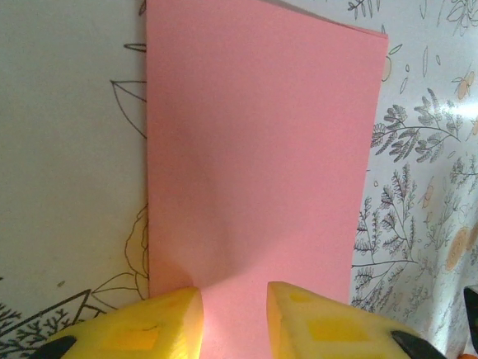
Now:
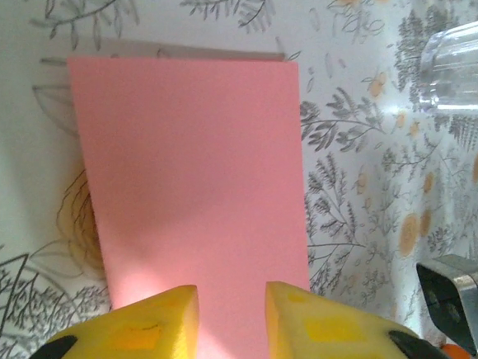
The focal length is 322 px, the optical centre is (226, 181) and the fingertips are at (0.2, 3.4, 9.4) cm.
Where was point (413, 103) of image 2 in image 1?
out of view
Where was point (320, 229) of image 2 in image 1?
[382, 247]
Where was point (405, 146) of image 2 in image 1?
[474, 155]
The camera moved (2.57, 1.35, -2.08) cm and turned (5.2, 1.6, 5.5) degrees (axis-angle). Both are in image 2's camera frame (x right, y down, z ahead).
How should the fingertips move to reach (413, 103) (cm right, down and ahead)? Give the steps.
Match in image 1: out of view, so can't triangulate
Depth by eye ≈ 25.1 cm
Right of the camera ≈ 14.8 cm
Down from the camera ≈ -6.1 cm
From the fingertips = (right, down, depth) - fingertips = (14.8, -6.1, 25.1) - (0.2, 3.4, 9.4) = (14.6, -9.5, 15.7) cm
Between the fingers? no
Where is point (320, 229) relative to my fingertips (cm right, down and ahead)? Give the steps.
Match in image 1: (382, 247)
Lens distortion: small
With the camera's turn undone = (382, 247) rotated by (-5.2, -1.6, -5.5) degrees = (381, 262)
Parallax in x = 381 - 320 = 61 px
Pixels from centre = 381 - 226 = 155 px
Depth = (focal length · move right - pixels from centre · move ahead) / parallax = (322 · 2.57 - 155 · (-2.08)) / 61 = (827.54 - (-322.4)) / 61 = 1149.94 / 61 = 18.9 cm
Right of the camera = (x - centre x) · depth / focal length = (320 - 226) · 18.9 / 322 = 5.5 cm
Down from the camera = (y - centre y) · depth / focal length = (229 - 181) · 18.9 / 322 = 2.8 cm
From the fingertips = (right, down, depth) - fingertips = (5.5, 2.8, 18.9) - (0.2, 3.4, 9.4) = (5.3, -0.6, 9.5) cm
Between the fingers? no
